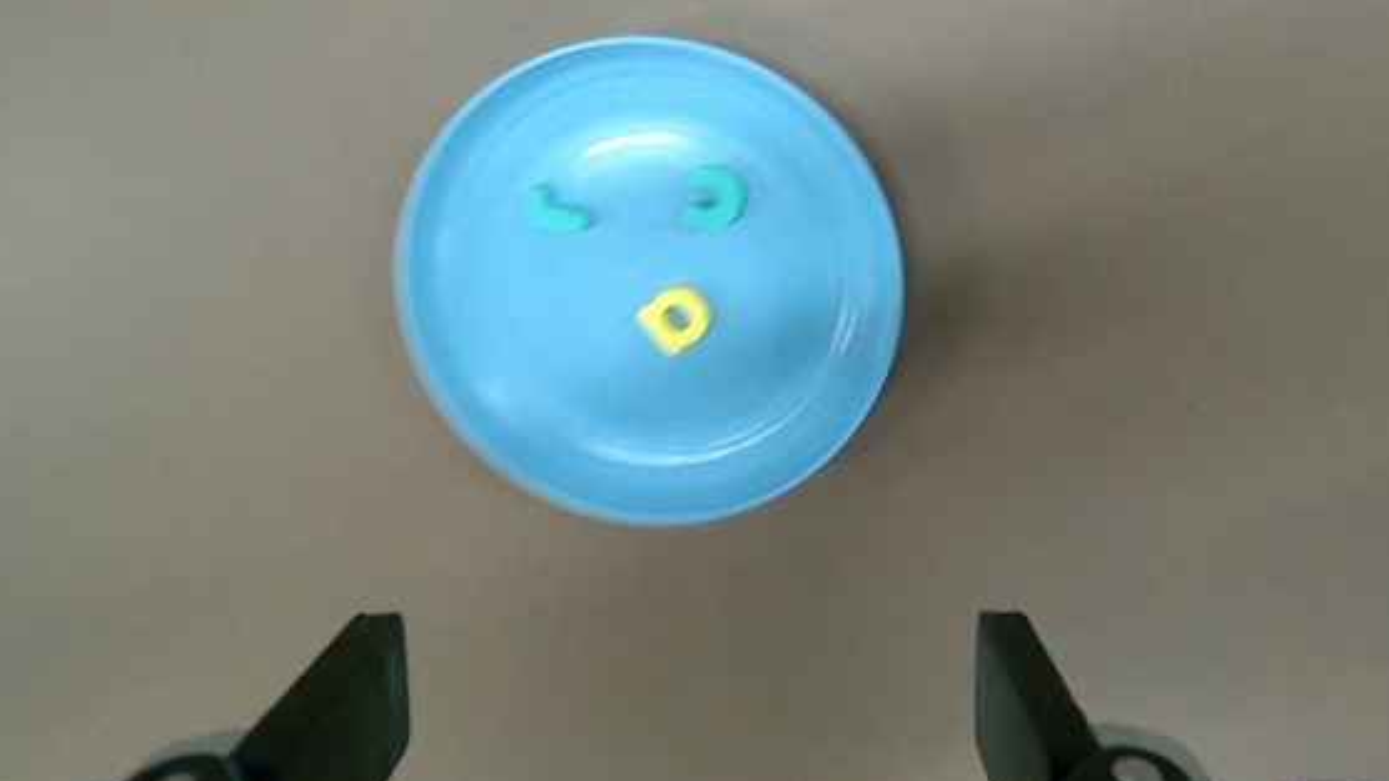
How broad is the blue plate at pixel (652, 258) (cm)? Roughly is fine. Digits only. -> 20
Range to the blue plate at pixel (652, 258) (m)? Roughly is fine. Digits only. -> 0.39
